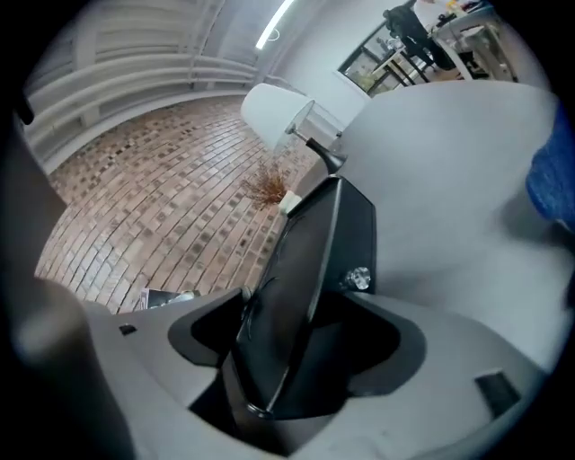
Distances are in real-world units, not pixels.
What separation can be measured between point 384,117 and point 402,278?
46.8 centimetres

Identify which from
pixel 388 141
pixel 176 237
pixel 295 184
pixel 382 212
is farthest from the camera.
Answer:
pixel 295 184

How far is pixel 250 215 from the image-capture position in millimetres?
799

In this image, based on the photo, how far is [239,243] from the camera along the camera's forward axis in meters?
0.685

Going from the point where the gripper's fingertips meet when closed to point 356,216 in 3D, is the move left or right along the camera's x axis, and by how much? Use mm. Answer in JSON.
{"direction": "right", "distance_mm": 83}

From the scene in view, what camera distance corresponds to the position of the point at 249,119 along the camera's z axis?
354 millimetres

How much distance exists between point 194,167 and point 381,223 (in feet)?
3.312

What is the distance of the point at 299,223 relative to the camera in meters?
0.204

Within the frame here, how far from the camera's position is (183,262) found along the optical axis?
0.507 m

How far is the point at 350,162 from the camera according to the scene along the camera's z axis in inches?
14.07

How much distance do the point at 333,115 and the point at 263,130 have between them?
3302 mm

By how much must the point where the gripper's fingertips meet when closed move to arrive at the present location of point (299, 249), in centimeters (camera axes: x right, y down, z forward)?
(2.0, -2.8, 5.0)

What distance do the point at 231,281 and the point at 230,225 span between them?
29.3 cm

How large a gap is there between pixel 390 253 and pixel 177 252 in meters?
0.730

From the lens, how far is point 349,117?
2.383 meters

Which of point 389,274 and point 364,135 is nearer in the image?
point 389,274

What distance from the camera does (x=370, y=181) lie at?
8.90 inches

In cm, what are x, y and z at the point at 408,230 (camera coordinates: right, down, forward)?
(13.0, 0.2, 11.9)

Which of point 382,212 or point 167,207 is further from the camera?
point 167,207

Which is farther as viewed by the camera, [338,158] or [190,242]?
[190,242]

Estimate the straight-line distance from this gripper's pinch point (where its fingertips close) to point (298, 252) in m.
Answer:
0.056

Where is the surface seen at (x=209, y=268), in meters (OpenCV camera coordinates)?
(-0.361, 0.184, 0.559)

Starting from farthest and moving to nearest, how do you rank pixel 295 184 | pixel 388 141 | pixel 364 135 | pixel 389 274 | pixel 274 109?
pixel 295 184, pixel 364 135, pixel 274 109, pixel 388 141, pixel 389 274

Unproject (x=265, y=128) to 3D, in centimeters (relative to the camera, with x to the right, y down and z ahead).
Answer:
(-6.8, -29.8, 34.6)

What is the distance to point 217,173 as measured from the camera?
80.8 centimetres

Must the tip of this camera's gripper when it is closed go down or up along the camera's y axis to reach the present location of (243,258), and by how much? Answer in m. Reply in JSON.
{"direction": "down", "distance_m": 0.100}

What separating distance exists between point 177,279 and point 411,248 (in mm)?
725
